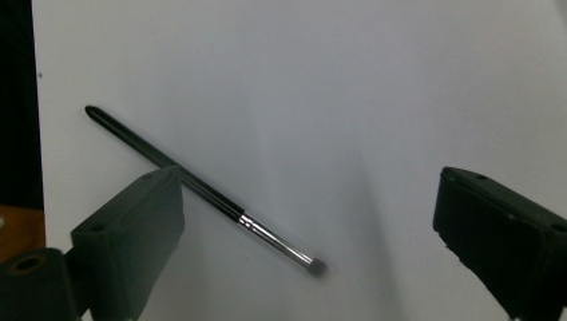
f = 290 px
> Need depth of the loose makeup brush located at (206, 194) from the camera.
Around 14.8cm
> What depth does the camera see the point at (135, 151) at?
Around 15.5cm
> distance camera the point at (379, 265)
Around 14.4cm
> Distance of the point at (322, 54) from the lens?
Around 15.7cm
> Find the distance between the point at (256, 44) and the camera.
Around 16.0cm
